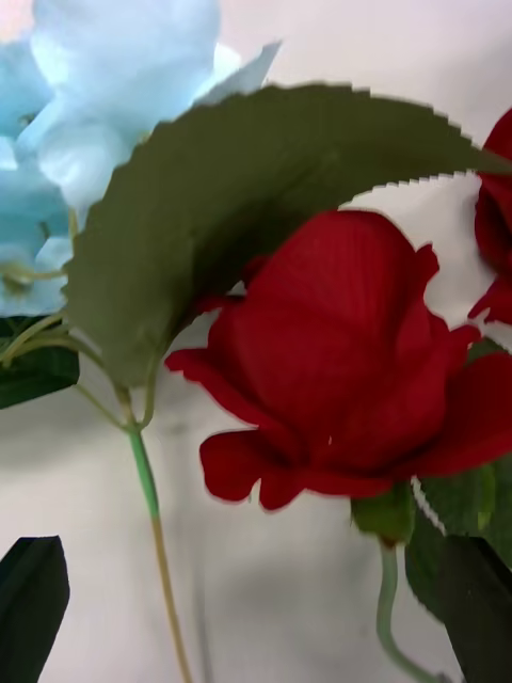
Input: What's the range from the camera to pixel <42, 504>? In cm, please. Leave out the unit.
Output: 15.6
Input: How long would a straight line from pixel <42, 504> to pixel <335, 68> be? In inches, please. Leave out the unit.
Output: 7.8
